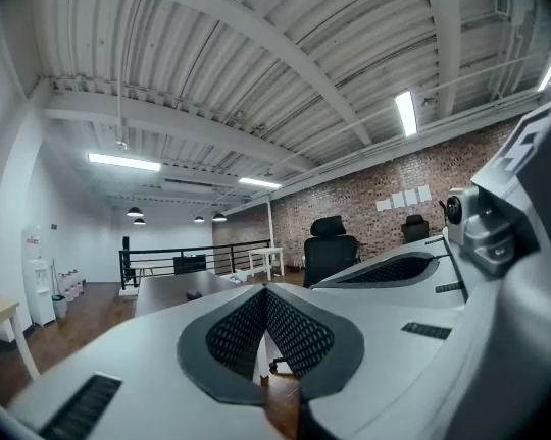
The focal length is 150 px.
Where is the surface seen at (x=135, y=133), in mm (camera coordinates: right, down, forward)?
(-2487, -1477, 1830)

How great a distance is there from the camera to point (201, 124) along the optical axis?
191.7 centimetres

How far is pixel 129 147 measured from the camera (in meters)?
2.105

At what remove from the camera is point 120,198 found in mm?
4480

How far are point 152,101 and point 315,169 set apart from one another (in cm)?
358.1

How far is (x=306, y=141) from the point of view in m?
3.089

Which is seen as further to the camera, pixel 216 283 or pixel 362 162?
pixel 362 162

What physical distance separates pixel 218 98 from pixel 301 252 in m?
4.352

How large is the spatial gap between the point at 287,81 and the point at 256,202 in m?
4.684

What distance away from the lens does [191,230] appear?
6.309 m

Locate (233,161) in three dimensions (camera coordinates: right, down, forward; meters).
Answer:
(-1.060, -1.470, 3.580)

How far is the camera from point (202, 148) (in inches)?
110.10

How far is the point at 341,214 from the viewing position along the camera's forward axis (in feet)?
12.511

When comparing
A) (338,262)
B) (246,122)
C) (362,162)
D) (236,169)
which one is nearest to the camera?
(338,262)

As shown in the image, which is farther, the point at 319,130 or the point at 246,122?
the point at 319,130

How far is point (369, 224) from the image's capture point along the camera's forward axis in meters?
3.318

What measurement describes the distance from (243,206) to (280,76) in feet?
17.250

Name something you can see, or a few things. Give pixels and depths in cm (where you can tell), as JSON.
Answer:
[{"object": "black railing", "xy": [188, 256]}, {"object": "brick wall", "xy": [381, 202], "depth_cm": 311.0}]
